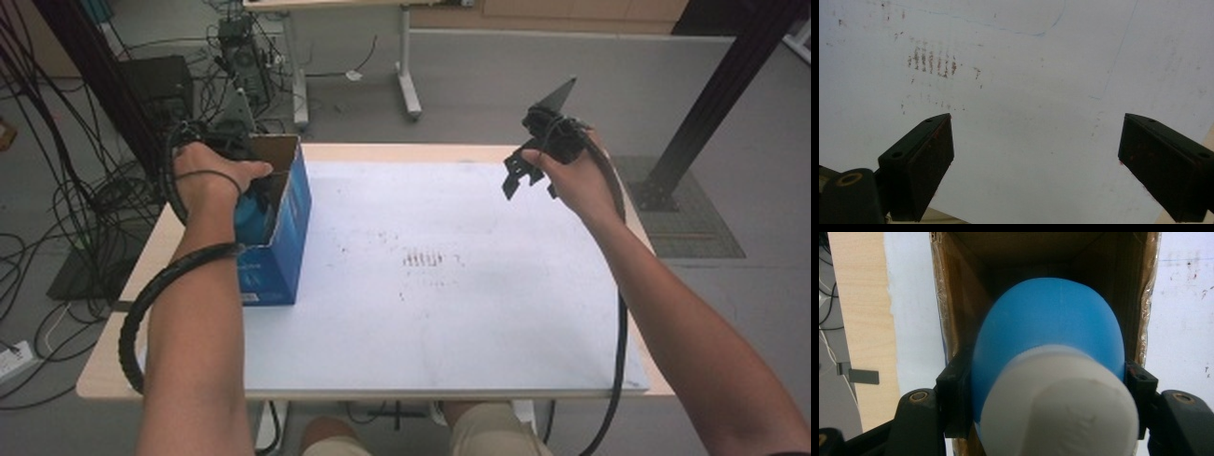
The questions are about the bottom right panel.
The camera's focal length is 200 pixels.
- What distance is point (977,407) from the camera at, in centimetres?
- 7.9 cm, roughly.
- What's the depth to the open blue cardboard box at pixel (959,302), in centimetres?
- Looks like 11.3 cm.
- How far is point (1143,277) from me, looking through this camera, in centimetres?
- Close to 9.6 cm.
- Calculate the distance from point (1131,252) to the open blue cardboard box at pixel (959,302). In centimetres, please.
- Around 9.5 cm, point to point.
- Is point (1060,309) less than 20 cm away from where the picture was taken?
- yes
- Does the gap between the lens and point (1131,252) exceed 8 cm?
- yes
